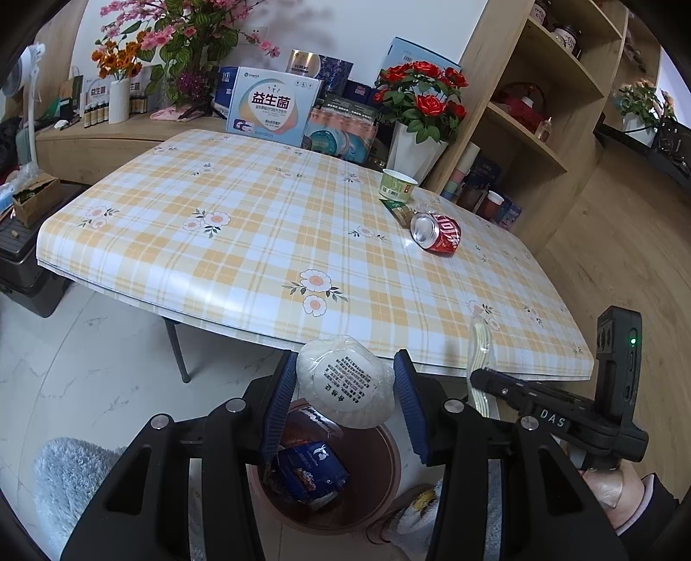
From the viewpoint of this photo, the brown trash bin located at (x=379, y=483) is 405 millimetres away.
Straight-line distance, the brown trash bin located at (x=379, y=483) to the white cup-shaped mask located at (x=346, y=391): 433 millimetres.
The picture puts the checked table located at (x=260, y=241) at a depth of 336 millimetres.
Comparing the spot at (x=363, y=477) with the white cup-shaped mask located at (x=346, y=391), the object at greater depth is the spot at (x=363, y=477).
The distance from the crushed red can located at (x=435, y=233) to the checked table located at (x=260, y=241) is 293 millimetres.
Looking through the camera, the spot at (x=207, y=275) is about 267 millimetres away.
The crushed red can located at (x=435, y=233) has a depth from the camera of 442 millimetres.
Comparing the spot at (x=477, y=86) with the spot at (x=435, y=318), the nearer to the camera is the spot at (x=435, y=318).
